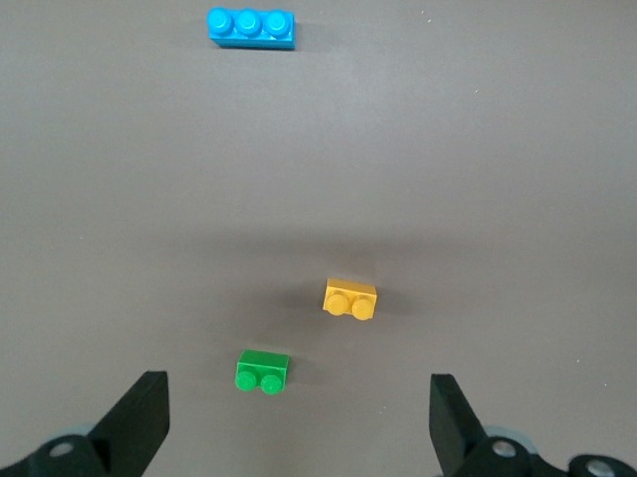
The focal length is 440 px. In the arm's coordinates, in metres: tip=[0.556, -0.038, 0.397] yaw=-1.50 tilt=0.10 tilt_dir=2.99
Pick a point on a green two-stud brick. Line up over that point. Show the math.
Green two-stud brick: pixel (263, 370)
Going straight down, the gripper lands at: (328, 206)
Error right in the image ≈ -0.084 m
Error up in the image ≈ -0.198 m
Image right, in the arm's axes = (cos(yaw), sin(yaw)) = (cos(-1.50), sin(-1.50)) = (0.071, -0.997)
Image up, in the arm's axes = (-sin(yaw), cos(yaw)) = (0.997, 0.071)
Move = error right × image right + error up × image up = -0.084 × (0.071, -0.997) + (-0.198) × (0.997, 0.071) = (-0.203, 0.070) m
Target = tip + move = (0.556, -0.038) + (-0.203, 0.070) = (0.353, 0.032) m
Length of the move = √((-0.203)² + 0.070²) = 0.215 m
Already lined up (within 0.02 m)? 0.215 ≥ 0.02, so no
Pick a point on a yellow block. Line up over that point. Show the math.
Yellow block: pixel (347, 296)
Going straight down, the gripper lands at: (328, 206)
Error right in the image ≈ 0.022 m
Error up in the image ≈ -0.104 m
Image right, in the arm's axes = (cos(yaw), sin(yaw)) = (cos(-1.50), sin(-1.50)) = (0.071, -0.997)
Image up, in the arm's axes = (-sin(yaw), cos(yaw)) = (0.997, 0.071)
Move = error right × image right + error up × image up = 0.022 × (0.071, -0.997) + (-0.104) × (0.997, 0.071) = (-0.102, -0.029) m
Target = tip + move = (0.556, -0.038) + (-0.102, -0.029) = (0.454, -0.067) m
Length of the move = √((-0.102)² + (-0.029)²) = 0.106 m
Already lined up (within 0.02 m)? 0.106 ≥ 0.02, so no
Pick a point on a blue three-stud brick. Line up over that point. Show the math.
Blue three-stud brick: pixel (248, 28)
Going straight down, the gripper lands at: (328, 206)
Error right in the image ≈ -0.082 m
Error up in the image ≈ 0.207 m
Image right, in the arm's axes = (cos(yaw), sin(yaw)) = (cos(-1.50), sin(-1.50)) = (0.071, -0.997)
Image up, in the arm's axes = (-sin(yaw), cos(yaw)) = (0.997, 0.071)
Move = error right × image right + error up × image up = -0.082 × (0.071, -0.997) + 0.207 × (0.997, 0.071) = (0.201, 0.096) m
Target = tip + move = (0.556, -0.038) + (0.201, 0.096) = (0.757, 0.058) m
Length of the move = √(0.201² + 0.096²) = 0.223 m
Already lined up (within 0.02 m)? 0.223 ≥ 0.02, so no
